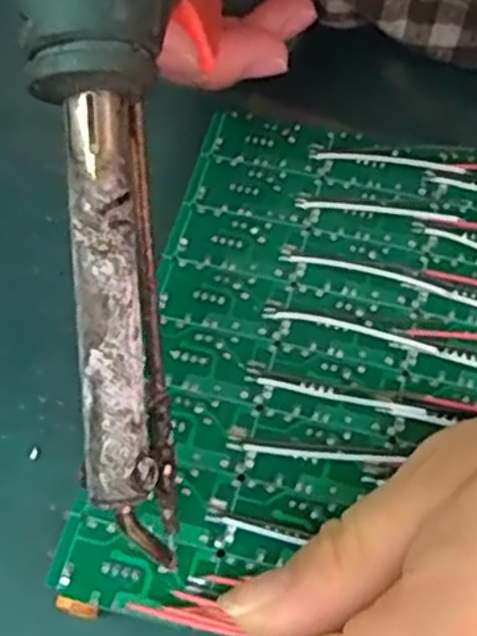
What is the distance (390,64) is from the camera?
0.924ft

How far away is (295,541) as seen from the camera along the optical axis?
195 mm

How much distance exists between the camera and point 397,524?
0.161 metres

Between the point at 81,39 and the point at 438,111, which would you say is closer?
the point at 81,39

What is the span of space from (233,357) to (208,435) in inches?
0.91

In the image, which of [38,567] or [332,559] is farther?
[38,567]

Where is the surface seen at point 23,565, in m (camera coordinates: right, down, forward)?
(-0.055, 0.063, 0.208)

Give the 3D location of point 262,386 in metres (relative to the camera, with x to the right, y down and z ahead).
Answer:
(0.006, 0.018, 0.213)

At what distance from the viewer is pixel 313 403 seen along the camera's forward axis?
21.2 cm

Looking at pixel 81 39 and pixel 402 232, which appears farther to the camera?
pixel 402 232

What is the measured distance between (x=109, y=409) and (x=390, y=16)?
16.8cm

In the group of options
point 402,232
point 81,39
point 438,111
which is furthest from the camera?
point 438,111

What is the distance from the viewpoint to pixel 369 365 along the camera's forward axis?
0.216 meters

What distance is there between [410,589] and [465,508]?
18 mm

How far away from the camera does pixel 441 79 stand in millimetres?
279

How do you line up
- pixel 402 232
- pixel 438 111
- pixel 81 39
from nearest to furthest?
pixel 81 39 → pixel 402 232 → pixel 438 111

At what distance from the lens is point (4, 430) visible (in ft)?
0.735

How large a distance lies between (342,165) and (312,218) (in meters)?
0.022

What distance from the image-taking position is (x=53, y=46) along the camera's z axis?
0.151 metres

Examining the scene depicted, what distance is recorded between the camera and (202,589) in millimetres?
191

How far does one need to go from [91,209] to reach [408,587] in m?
0.093

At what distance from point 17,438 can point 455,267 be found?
13.3 cm

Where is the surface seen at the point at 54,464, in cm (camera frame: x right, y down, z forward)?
(-5.0, 4.0, 21.9)
